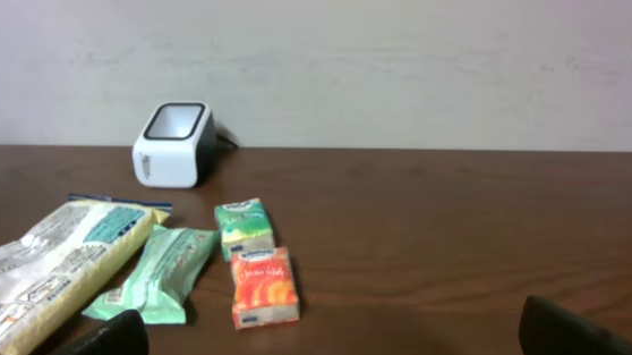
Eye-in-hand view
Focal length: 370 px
distance left right from fingers to the pale green pouch located at x=152, y=293 (m)?
=> left: 0.137 metres
On which side, left or right, of the fingers is the printed packet located at x=31, y=279?
=> left
Advance the TCP 0.1 metres along its approach direction: would it remain short of the pale green pouch located at x=152, y=293?
=> yes
I need the approach-axis distance from the fingertips to the printed packet located at x=31, y=279. [m]
=> ~0.172 metres
